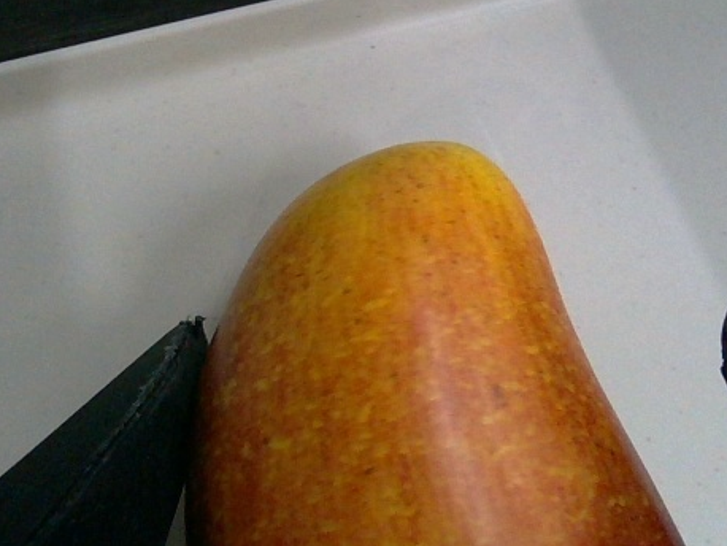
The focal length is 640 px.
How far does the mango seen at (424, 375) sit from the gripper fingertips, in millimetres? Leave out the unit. 27
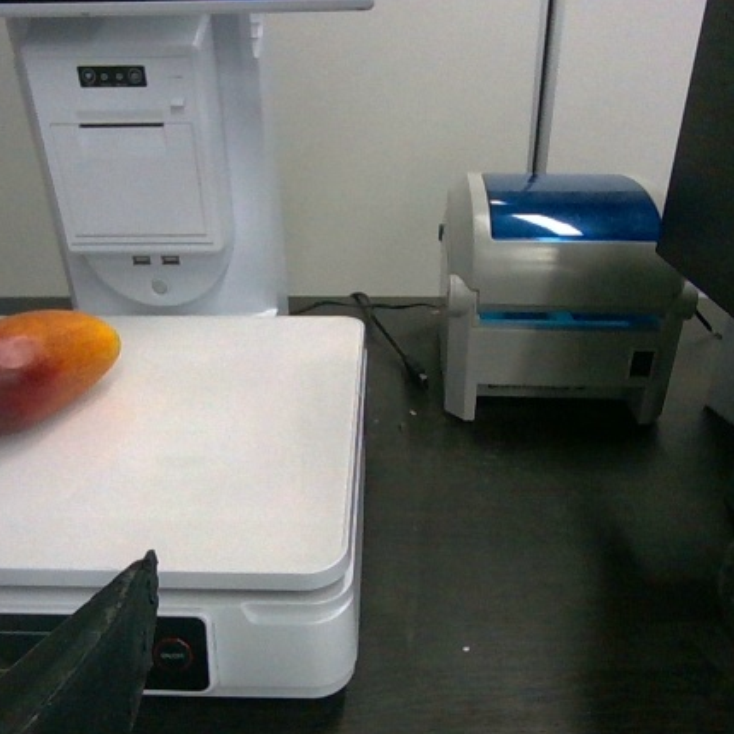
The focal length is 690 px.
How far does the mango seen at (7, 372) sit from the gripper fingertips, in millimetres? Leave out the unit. 322
